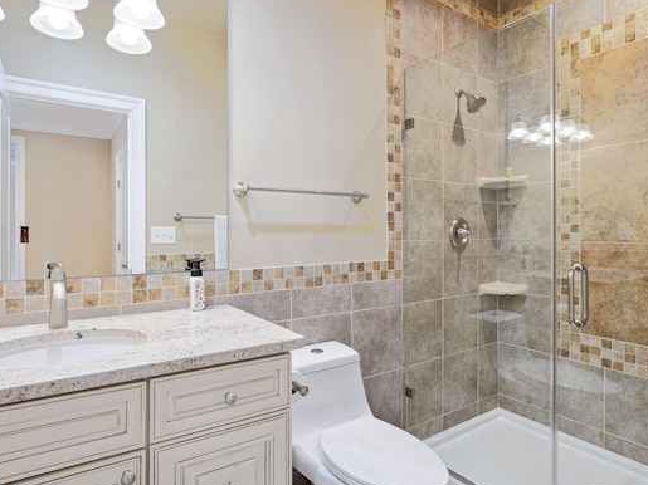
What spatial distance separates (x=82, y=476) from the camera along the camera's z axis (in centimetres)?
80

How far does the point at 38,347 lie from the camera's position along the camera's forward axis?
1.08 meters

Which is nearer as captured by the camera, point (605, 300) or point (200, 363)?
point (200, 363)

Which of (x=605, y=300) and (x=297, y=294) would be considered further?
(x=605, y=300)

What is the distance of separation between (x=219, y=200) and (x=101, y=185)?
1.31 feet

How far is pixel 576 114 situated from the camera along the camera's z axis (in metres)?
2.09

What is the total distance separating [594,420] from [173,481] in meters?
2.09

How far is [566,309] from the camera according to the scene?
6.98ft

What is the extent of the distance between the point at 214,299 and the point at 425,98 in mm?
1415

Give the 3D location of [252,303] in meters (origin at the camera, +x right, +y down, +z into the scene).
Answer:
(-0.28, 0.24, 1.58)

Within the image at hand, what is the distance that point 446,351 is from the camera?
2.14m

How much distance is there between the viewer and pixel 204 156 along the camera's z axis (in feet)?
4.92

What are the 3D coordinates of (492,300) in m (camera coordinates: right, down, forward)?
(0.89, 0.31, 2.17)

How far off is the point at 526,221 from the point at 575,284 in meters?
0.47

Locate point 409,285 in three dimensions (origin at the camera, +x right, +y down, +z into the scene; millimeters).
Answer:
(431, 218, 2061)

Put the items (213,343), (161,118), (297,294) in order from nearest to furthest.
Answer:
1. (213,343)
2. (161,118)
3. (297,294)

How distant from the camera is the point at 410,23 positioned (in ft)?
6.77

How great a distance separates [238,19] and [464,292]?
167 cm

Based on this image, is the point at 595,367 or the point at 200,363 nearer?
the point at 200,363

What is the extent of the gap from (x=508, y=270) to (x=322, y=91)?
1.29 meters

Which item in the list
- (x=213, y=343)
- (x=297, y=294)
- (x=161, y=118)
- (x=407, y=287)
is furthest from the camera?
(x=407, y=287)

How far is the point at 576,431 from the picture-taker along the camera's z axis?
2.12m

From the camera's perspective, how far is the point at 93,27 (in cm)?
129
